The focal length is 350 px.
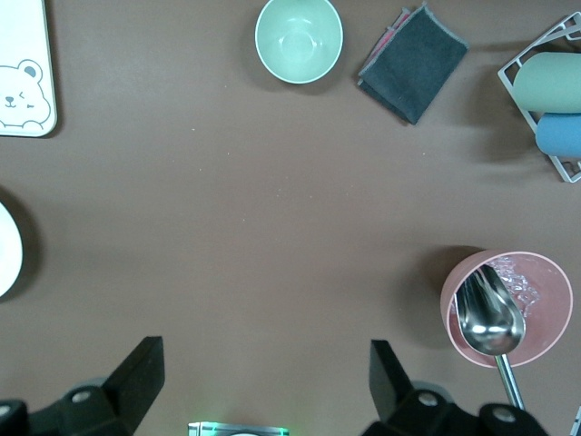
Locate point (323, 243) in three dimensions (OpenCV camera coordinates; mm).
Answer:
(52, 41, 601)

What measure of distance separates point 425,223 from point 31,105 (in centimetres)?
65.6

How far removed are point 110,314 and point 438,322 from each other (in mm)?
591

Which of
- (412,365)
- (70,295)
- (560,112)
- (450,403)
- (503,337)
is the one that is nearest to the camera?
(450,403)

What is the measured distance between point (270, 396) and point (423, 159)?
51.3cm

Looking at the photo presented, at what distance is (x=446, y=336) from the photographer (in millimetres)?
647

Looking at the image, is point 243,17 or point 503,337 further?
point 503,337

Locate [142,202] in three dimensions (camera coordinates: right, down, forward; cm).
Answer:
(-24.7, -2.9, 57.6)

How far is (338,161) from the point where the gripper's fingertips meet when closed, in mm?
443

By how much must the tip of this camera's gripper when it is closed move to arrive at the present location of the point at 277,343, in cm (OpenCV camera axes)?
(-1.8, 16.7, 47.7)

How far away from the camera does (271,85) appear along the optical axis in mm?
542

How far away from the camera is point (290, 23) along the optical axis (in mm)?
509

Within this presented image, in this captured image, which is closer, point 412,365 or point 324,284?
point 324,284

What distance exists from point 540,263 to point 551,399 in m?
0.334

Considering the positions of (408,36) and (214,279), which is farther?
(214,279)

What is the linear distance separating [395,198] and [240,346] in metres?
0.381

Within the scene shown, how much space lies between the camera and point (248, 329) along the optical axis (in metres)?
0.633

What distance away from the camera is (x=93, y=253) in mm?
593

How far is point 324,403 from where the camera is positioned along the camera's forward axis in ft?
2.205

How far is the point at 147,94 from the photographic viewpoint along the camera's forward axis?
0.539 metres

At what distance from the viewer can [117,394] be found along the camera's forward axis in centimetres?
11.3

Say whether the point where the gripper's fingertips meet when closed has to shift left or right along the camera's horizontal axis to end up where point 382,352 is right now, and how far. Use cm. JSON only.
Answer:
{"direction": "right", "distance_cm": 4.5}

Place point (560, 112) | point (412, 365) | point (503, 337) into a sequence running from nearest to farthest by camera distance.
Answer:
1. point (560, 112)
2. point (503, 337)
3. point (412, 365)

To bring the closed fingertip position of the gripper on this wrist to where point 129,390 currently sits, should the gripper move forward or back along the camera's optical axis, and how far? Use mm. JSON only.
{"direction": "back", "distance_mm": 46}

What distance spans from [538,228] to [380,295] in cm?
29.8

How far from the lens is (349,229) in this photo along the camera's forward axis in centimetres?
59.7

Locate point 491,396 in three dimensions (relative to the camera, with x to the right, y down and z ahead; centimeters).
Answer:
(38.8, 34.6, 68.0)
